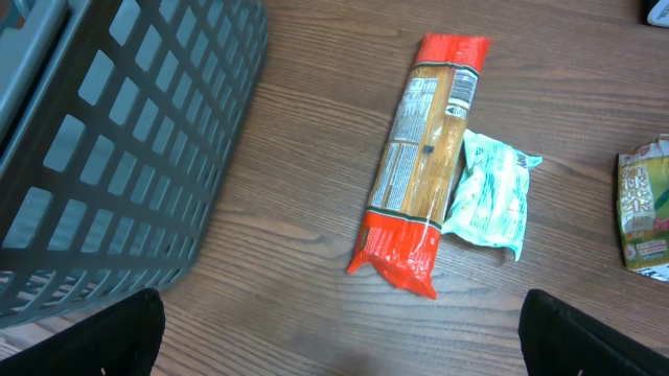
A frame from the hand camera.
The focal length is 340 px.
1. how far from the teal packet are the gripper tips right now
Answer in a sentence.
That's about 28.1 cm.
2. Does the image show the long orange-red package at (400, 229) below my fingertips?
No.
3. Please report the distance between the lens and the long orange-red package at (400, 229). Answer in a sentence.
That's 33.0 cm.
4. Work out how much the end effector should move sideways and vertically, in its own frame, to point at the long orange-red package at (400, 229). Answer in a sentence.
It's 6.3 cm to the right and 10.8 cm down.
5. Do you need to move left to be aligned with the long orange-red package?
no
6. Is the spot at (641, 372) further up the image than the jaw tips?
No.
